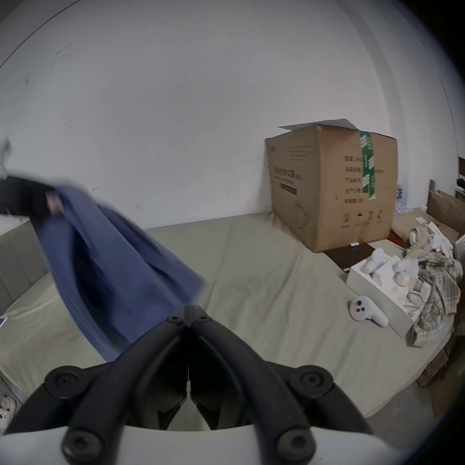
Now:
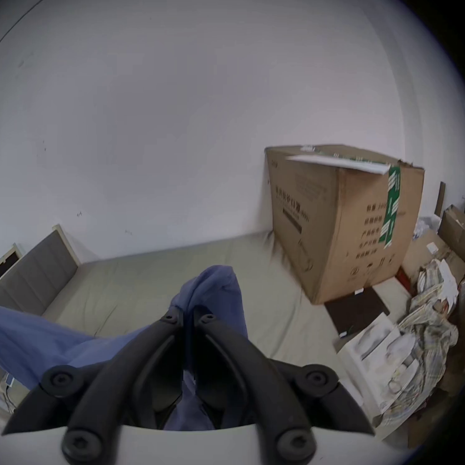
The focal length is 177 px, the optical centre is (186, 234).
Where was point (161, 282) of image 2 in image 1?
[169, 243]
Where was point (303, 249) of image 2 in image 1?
[299, 208]
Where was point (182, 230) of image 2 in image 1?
[190, 207]
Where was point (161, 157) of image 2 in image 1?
[177, 140]
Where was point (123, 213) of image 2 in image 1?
[137, 188]
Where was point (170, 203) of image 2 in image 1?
[182, 180]
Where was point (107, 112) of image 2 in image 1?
[135, 100]
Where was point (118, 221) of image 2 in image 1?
[132, 196]
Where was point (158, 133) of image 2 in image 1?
[177, 120]
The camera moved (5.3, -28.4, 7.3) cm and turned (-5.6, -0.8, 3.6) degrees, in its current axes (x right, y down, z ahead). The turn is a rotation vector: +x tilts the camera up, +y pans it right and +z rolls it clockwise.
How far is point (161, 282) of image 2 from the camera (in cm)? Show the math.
Same point in image 1: (169, 243)
Lens distortion: small
With the camera's turn undone = (169, 243) rotated by (5.6, 0.8, -3.6) degrees = (172, 227)
Parallax in y = 227 - 282 = -55 px
Pixels from centre = 227 - 234 = -7 px
Depth = (focal length · move down - pixels from centre · move ahead) / parallax = (177 · (-28.4) - (-7) · 7.3) / (-55) = (-5026.8 - (-51.1)) / (-55) = -4975.7 / (-55) = 90.5 cm
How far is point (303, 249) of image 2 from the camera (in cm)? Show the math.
Same point in image 1: (299, 208)
Lens distortion: too large to triangulate
Depth by eye ≈ 61.2 cm
